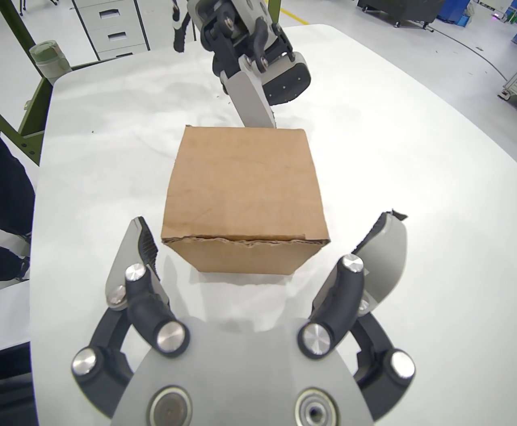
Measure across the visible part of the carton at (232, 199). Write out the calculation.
Real span: about 7.1 cm
Opposite edges: (166, 197), (322, 202)
Span in the image = sqrt((322 - 166)^2 + (202 - 197)^2) = 156 px
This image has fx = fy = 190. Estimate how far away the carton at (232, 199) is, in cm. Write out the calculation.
Depth = focal length * real span / span in the image = 190 * 7.1 / 156 = 8.6 cm
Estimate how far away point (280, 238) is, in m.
0.078
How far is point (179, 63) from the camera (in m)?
0.331
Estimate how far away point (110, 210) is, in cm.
19.5
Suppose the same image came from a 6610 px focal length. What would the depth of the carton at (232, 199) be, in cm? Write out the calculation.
Depth = focal length * real span / span in the image = 6610 * 7.1 / 156 = 300.8 cm
